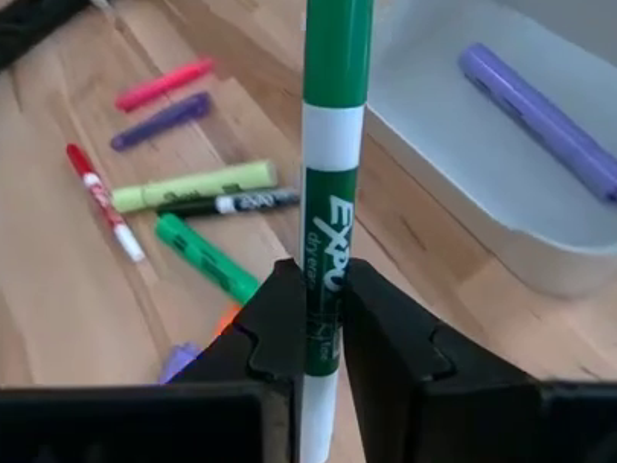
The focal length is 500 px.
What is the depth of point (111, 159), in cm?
39.0
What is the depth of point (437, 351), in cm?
6.6
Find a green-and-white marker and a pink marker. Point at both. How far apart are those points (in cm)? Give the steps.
Green-and-white marker: at (335, 73), depth: about 8.4 cm
Pink marker: at (189, 72), depth: about 39.8 cm
Offset across the image: about 11.3 cm
Depth offset = 39.8 - 8.4 = 31.4 cm
Total distance = sqrt(offset across the image^2 + depth offset^2) = sqrt(11.3^2 + 31.4^2) = 33.4 cm
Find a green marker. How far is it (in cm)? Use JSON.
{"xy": [206, 258], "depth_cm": 29.7}
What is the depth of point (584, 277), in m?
0.20
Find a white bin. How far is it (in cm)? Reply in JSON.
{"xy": [607, 5], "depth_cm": 25.0}
